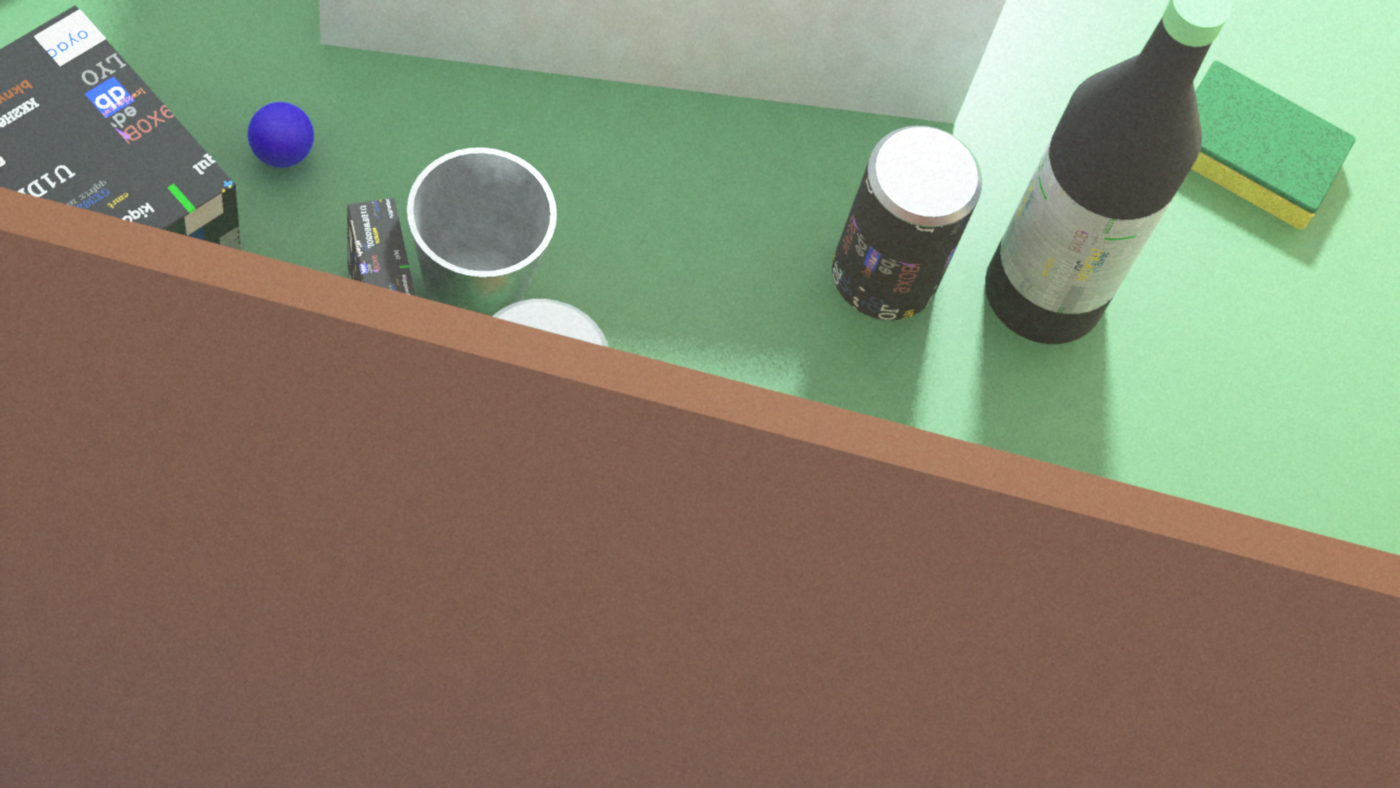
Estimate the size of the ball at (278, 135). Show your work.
Real size ~ 3.8 cm
Endpoints: (257, 157), (303, 111)
Size in the image = sqrt((303 - 257)**2 + (157 - 111)**2) = 65 px
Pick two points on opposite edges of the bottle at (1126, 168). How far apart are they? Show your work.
Real size ~ 7.4 cm
Endpoints: (1053, 132), (1175, 193)
Size in the image = sqrt((1175 - 1053)**2 + (193 - 132)**2) = 136 px
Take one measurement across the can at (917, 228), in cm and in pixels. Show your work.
Real size ~ 6.4 cm
Endpoints: (853, 204), (958, 243)
Size in the image = sqrt((958 - 853)**2 + (243 - 204)**2) = 112 px
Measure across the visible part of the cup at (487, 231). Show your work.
Real size ~ 8.2 cm
Endpoints: (408, 210), (546, 247)
Size in the image = sqrt((546 - 408)**2 + (247 - 210)**2) = 143 px
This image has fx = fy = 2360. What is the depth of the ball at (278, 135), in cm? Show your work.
Distance = focal length * real size / size in the image = 2360 * 3.8 / 65 = 138.0 cm
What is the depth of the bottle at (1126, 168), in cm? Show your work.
Distance = focal length * real size / size in the image = 2360 * 7.4 / 136 = 128.4 cm
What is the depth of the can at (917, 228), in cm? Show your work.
Distance = focal length * real size / size in the image = 2360 * 6.4 / 112 = 134.9 cm
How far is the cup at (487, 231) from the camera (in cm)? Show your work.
Distance = focal length * real size / size in the image = 2360 * 8.2 / 143 = 135.3 cm
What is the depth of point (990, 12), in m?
1.384
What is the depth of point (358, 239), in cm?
131.8
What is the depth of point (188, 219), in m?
1.302
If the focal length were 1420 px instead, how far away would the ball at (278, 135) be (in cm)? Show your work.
Distance = focal length * real size / size in the image = 1420 * 3.8 / 65 = 83.0 cm
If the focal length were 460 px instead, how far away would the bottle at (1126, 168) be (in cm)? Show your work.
Distance = focal length * real size / size in the image = 460 * 7.4 / 136 = 25.0 cm
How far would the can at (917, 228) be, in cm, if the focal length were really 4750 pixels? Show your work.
Distance = focal length * real size / size in the image = 4750 * 6.4 / 112 = 271.4 cm
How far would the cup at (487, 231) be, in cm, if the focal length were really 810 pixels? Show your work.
Distance = focal length * real size / size in the image = 810 * 8.2 / 143 = 46.4 cm
